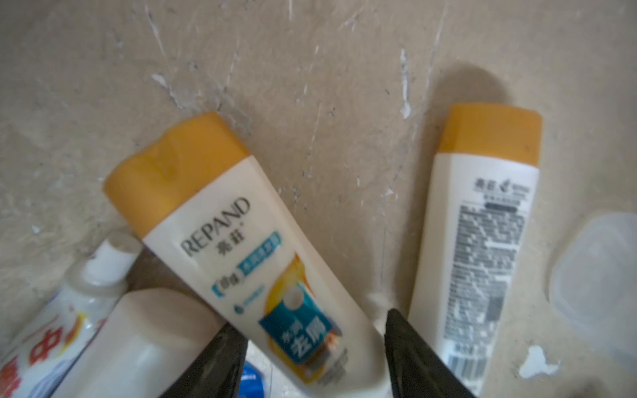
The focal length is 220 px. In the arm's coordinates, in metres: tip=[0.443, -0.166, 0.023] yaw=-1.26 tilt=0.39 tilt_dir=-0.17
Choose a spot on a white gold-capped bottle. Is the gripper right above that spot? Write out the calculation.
White gold-capped bottle: pixel (241, 248)
Spot straight below the gripper: (317, 323)
Error right in the picture ≈ -0.026 m
Error up in the picture ≈ 0.039 m
Picture right, in the arm's axes = (cos(yaw), sin(yaw)) = (cos(-1.26), sin(-1.26)) = (0.306, -0.952)
Picture up, in the arm's axes = (-sin(yaw), cos(yaw)) = (0.952, 0.306)
Move = error right · picture right + error up · picture up = -0.026 · (0.306, -0.952) + 0.039 · (0.952, 0.306) = (0.029, 0.037) m
Target = tip + move = (0.443, -0.166) + (0.029, 0.037) = (0.472, -0.129) m
Distance to move = √(0.029² + 0.037²) = 0.047 m
Lined up (within 0.02 m)? 0.047 ≥ 0.02, so no
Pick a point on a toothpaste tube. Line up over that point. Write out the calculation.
Toothpaste tube: pixel (69, 310)
Spot straight below the gripper: (317, 323)
Error right in the picture ≈ -0.082 m
Error up in the picture ≈ 0.020 m
Picture right, in the arm's axes = (cos(yaw), sin(yaw)) = (cos(-1.26), sin(-1.26)) = (0.306, -0.952)
Picture up, in the arm's axes = (-sin(yaw), cos(yaw)) = (0.952, 0.306)
Move = error right · picture right + error up · picture up = -0.082 · (0.306, -0.952) + 0.020 · (0.952, 0.306) = (-0.006, 0.084) m
Target = tip + move = (0.443, -0.166) + (-0.006, 0.084) = (0.437, -0.082) m
Distance to move = √((-0.006)² + 0.084²) = 0.084 m
Lined up already (within 0.02 m)? 0.084 ≥ 0.02, so no
